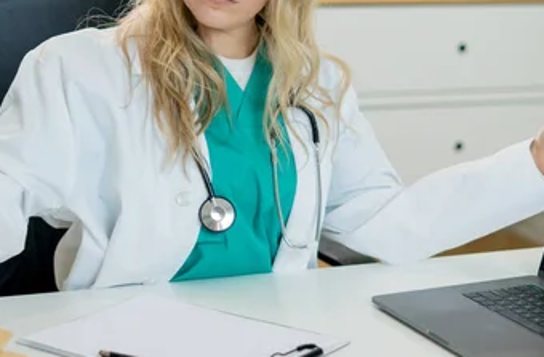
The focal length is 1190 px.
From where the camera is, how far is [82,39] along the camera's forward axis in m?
1.54

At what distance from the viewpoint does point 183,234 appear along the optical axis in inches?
58.4

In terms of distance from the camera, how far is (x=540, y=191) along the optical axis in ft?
4.96

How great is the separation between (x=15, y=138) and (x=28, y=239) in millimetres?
300

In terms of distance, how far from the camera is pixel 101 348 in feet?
3.84

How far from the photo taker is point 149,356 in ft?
3.75

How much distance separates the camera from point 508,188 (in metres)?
1.53

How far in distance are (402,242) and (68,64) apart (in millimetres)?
486

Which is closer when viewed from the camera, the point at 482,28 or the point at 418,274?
the point at 418,274

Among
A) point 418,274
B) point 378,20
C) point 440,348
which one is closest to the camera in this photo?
point 440,348

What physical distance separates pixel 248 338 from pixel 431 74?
172cm

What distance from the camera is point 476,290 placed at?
1363 millimetres

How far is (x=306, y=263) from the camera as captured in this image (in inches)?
62.6

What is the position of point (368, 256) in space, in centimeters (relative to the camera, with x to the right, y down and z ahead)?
(13, 11, 162)

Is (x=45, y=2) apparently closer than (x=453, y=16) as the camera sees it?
Yes

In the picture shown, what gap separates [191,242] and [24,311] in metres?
0.26

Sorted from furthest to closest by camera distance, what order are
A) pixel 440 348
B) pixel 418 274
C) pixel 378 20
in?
pixel 378 20 → pixel 418 274 → pixel 440 348

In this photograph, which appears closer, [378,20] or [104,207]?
[104,207]

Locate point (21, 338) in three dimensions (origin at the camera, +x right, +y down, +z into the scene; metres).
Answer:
(-0.25, 0.16, 1.20)

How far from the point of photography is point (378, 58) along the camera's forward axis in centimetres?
276

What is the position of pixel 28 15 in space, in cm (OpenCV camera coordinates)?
(-35, -23, 171)

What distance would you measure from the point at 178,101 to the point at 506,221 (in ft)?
1.49

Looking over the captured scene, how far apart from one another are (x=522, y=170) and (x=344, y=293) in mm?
309
